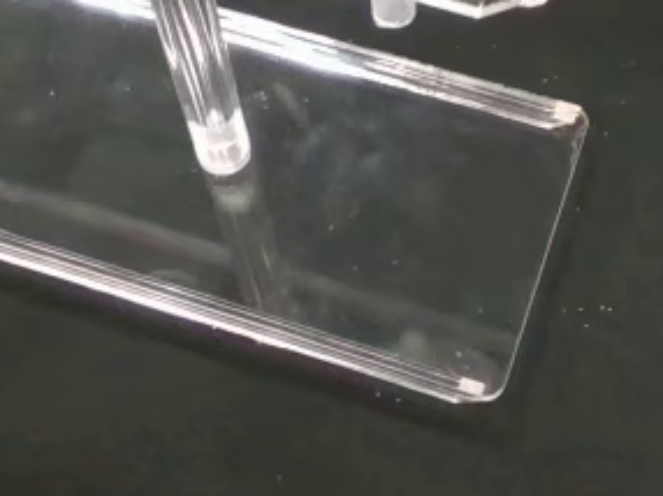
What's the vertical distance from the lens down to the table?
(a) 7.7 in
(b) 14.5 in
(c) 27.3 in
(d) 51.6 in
b
